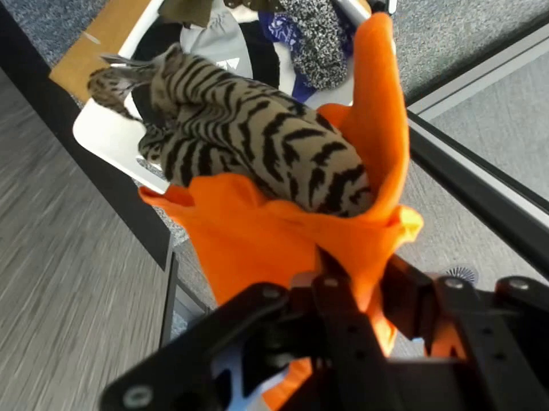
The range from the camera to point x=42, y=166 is 1.04 m.
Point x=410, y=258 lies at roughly 1.85 m from the camera.
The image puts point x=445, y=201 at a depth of 1.70 m.
